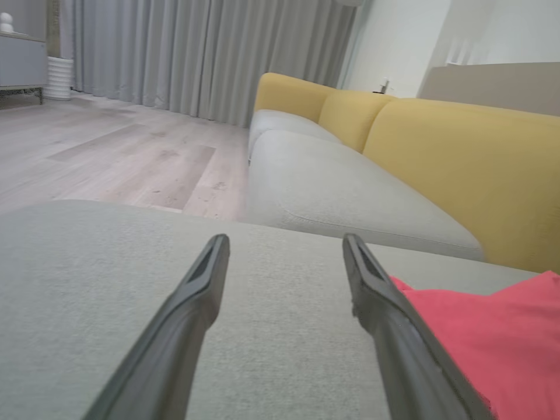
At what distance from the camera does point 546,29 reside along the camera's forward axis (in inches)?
49.10

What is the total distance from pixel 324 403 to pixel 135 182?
4.570 ft

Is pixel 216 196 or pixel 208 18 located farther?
pixel 208 18

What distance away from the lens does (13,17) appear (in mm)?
2208

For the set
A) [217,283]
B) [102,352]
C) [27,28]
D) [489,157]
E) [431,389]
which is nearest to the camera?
[431,389]

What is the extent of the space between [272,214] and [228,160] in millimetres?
1513

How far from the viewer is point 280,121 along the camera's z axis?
192.9cm

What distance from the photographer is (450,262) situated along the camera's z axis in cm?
44.9

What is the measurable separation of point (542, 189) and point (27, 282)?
908 mm

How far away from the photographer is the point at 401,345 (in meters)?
0.065

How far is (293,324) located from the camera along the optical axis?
0.240 m

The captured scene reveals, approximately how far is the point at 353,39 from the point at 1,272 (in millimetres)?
3721

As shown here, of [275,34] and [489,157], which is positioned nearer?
[489,157]

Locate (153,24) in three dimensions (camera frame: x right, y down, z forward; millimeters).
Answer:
(-1356, -1988, 3075)

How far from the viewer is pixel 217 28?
3.156m

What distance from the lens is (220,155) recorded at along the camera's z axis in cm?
215.2

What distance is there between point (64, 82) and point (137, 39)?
973 millimetres

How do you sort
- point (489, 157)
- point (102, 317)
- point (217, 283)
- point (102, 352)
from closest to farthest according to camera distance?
point (217, 283), point (102, 352), point (102, 317), point (489, 157)

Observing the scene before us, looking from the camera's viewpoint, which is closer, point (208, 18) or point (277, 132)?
point (277, 132)

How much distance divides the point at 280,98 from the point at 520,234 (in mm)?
2374

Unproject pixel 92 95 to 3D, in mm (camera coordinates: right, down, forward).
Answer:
(-2143, -1312, 3272)

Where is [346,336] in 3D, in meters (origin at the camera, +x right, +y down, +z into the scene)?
(0.057, 0.109, 0.238)

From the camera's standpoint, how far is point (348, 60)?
323.6 centimetres
